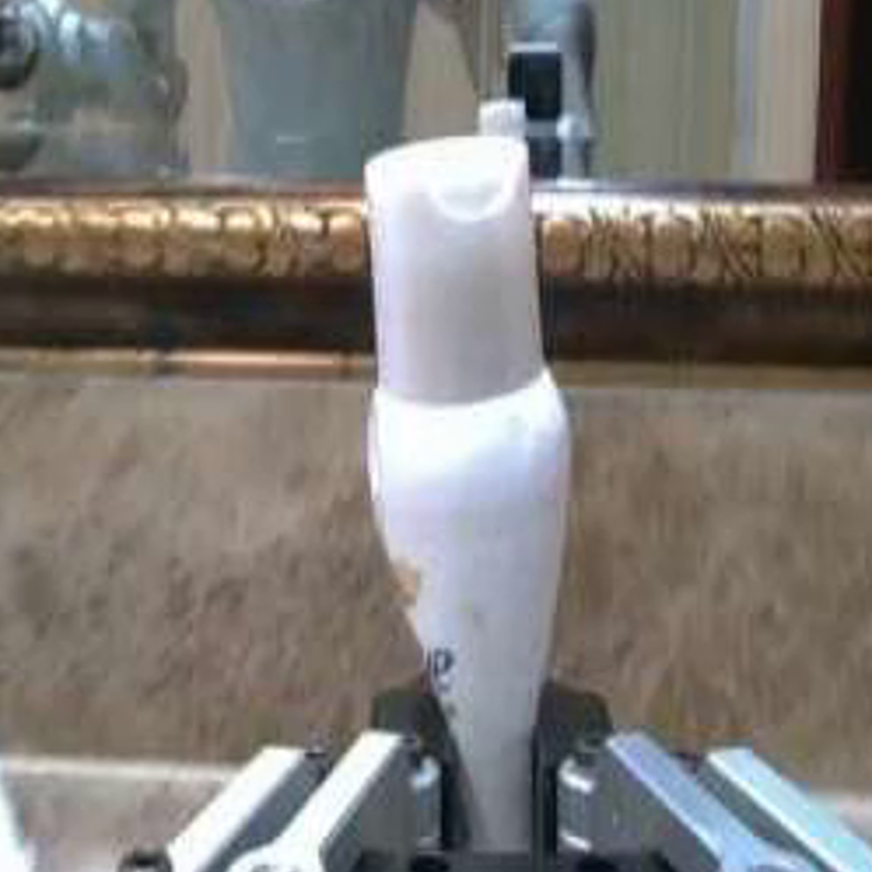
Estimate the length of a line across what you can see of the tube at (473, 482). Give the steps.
Physical size ≈ 3.4 cm
Edges: (373, 484), (569, 482)
Apparent size = sqrt((569 - 373)^2 + (484 - 482)^2) = 196 px
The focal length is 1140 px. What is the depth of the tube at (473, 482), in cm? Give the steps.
Depth = focal length * physical size / apparent size = 1140 * 3.4 / 196 = 19.8 cm
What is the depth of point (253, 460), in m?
0.447
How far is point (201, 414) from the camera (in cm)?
44.8
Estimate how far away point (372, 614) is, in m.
0.445
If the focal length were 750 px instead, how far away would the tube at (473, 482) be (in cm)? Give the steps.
Depth = focal length * physical size / apparent size = 750 * 3.4 / 196 = 13.0 cm
